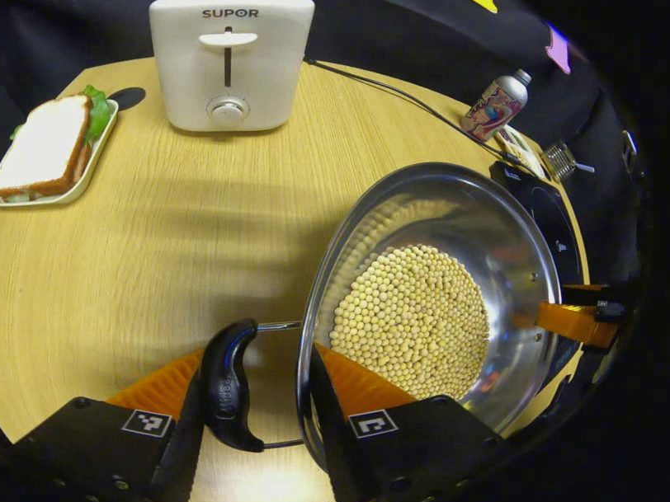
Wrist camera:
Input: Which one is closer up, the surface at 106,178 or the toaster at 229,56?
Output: toaster at 229,56
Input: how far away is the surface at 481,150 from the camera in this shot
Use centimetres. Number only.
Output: 36.6
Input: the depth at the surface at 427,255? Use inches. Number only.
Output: 8.8
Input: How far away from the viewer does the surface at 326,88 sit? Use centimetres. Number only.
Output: 29.3
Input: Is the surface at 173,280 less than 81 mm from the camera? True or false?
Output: False.
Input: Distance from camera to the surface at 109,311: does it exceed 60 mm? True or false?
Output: True.
